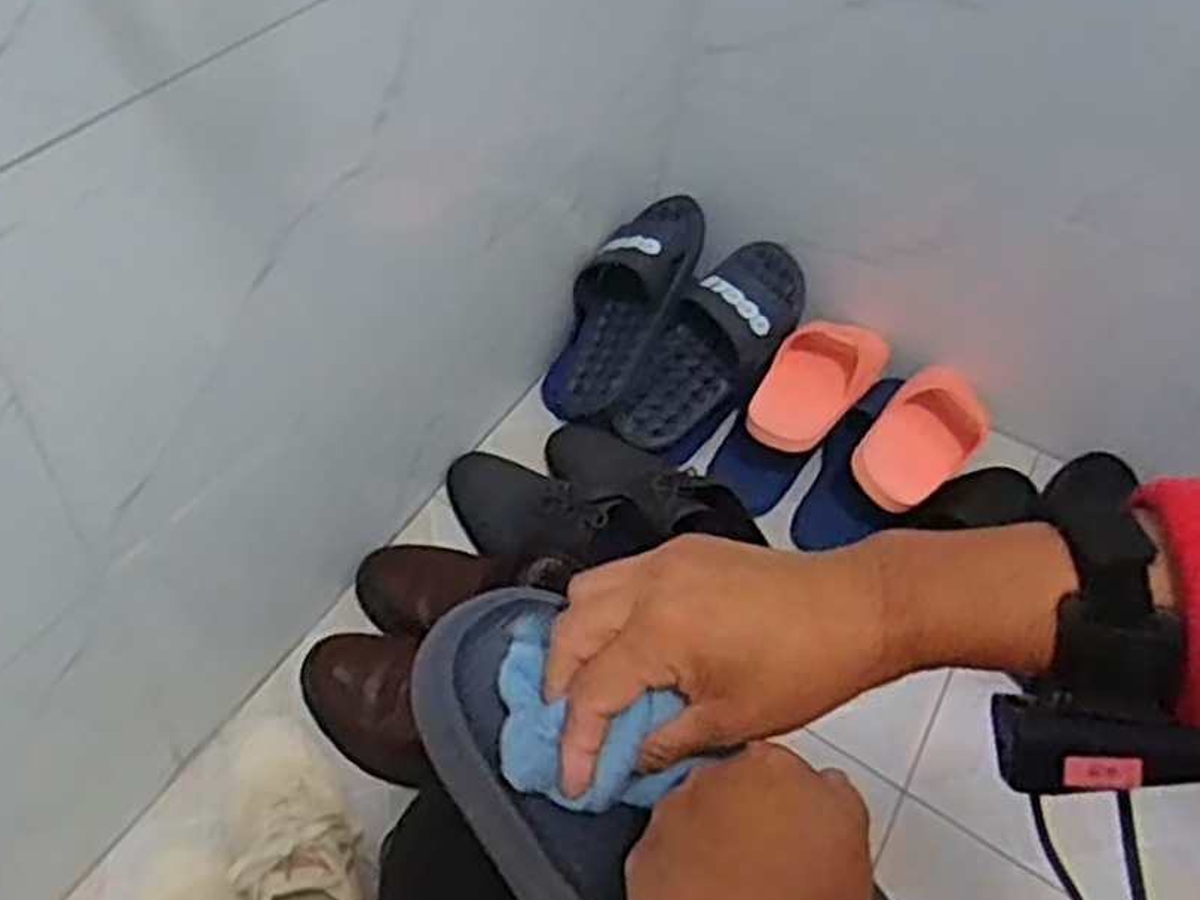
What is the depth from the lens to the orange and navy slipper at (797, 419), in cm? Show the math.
Edges: (857, 325), (727, 489)
Actual span across the view ≈ 22.3 cm
Span in the image = √((857 − 727)² + (489 − 325)²) = 209 px
Focal length ≈ 1020 px
Distance from the camera = focal length × actual span / span in the image = 1020 × 22.3 / 209 = 108.8 cm
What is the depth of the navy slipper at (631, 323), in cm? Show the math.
Edges: (681, 194), (559, 421)
Actual span across the view ≈ 28.5 cm
Span in the image = √((681 − 559)² + (421 − 194)²) = 258 px
Distance from the camera = focal length × actual span / span in the image = 1020 × 28.5 / 258 = 112.7 cm
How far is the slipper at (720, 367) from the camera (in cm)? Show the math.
Edges: (783, 247), (645, 452)
Actual span across the view ≈ 26.6 cm
Span in the image = √((783 − 645)² + (452 − 247)²) = 247 px
Distance from the camera = focal length × actual span / span in the image = 1020 × 26.6 / 247 = 109.8 cm
